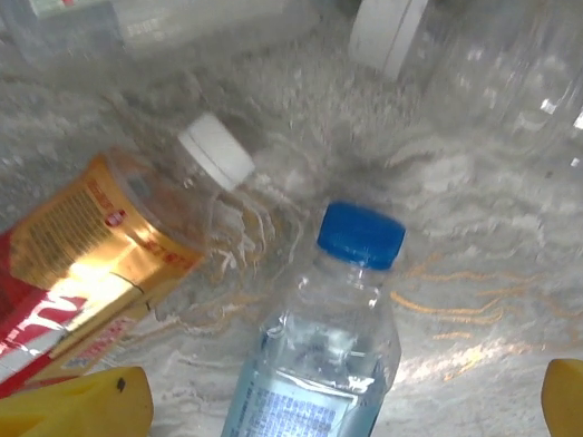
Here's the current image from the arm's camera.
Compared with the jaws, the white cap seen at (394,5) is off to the right.
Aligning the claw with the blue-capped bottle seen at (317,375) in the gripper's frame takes 1.0 cm to the left and 4.4 cm down.
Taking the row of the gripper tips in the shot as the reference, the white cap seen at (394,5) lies above it.
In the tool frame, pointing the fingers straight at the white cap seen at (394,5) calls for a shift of 1.6 cm to the right and 7.5 cm up.
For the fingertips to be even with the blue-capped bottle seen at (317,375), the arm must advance 4.7 cm.
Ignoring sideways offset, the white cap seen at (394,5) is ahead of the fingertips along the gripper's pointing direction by 9.1 cm.
